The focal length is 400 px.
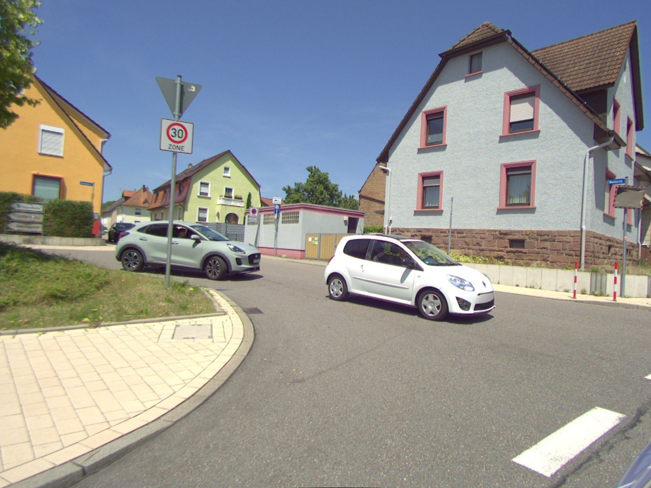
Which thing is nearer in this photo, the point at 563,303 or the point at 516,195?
the point at 563,303

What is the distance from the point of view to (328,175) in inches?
1989

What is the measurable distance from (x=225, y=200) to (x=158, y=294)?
40645 millimetres

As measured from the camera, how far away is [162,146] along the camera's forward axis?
7.72 m

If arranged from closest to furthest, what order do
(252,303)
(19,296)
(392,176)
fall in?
(19,296), (252,303), (392,176)

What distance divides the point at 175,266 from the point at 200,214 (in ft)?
120

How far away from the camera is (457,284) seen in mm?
7034

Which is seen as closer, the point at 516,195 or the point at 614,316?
the point at 614,316

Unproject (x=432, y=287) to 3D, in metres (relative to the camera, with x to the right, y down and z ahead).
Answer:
(1.95, 0.76, 7.27)

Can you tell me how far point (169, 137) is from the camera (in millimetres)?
7736

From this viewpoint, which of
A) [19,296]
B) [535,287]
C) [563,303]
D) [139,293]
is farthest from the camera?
[535,287]

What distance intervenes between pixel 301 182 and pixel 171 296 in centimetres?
4426

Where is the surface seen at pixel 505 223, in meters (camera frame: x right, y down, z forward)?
(7.05, -0.78, 15.59)

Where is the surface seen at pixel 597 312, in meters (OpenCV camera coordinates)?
(6.08, 1.49, 8.85)

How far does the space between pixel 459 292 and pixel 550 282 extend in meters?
8.35

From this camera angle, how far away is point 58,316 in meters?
5.72

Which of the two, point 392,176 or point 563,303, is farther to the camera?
point 392,176

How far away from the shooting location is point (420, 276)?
7.44m

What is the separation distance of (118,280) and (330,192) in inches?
1707

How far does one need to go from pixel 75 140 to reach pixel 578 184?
25.8 meters

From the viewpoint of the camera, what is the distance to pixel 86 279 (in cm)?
757

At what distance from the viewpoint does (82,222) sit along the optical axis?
20.4 metres

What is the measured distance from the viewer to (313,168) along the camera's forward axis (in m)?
51.3
